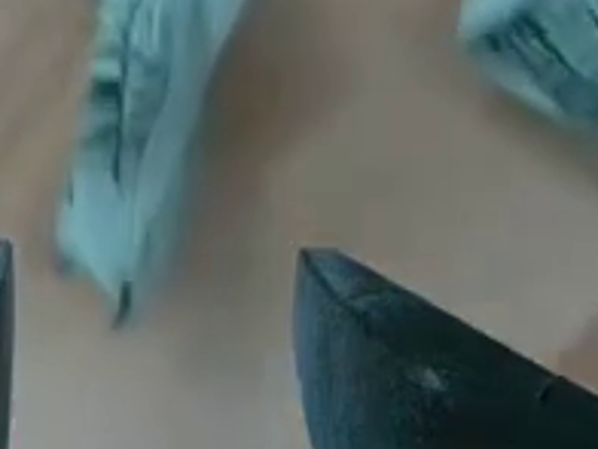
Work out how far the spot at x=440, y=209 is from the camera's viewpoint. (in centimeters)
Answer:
14.0cm
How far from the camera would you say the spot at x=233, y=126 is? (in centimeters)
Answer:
13.3cm
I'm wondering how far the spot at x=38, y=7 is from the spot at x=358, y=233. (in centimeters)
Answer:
5.3cm
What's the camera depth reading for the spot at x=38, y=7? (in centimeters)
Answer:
12.4cm
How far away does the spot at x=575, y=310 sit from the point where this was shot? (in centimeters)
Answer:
14.7cm
